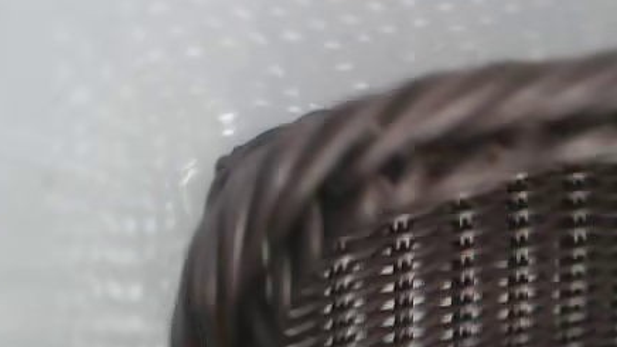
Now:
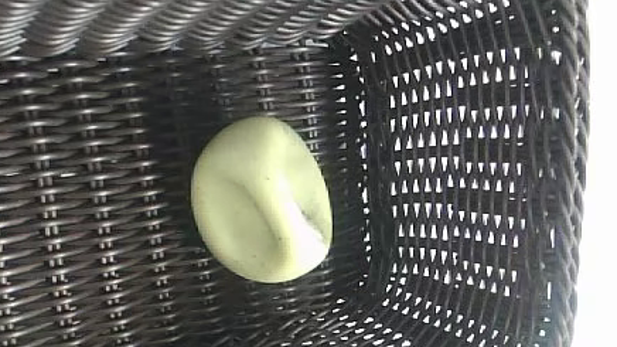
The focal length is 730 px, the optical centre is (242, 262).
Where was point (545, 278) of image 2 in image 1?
out of view
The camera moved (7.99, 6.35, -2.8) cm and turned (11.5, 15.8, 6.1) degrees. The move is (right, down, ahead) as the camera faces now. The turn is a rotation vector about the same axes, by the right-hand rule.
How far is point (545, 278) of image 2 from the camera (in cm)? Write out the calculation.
In image 1: out of view, so can't triangulate
Estimated depth ≈ 29.3 cm
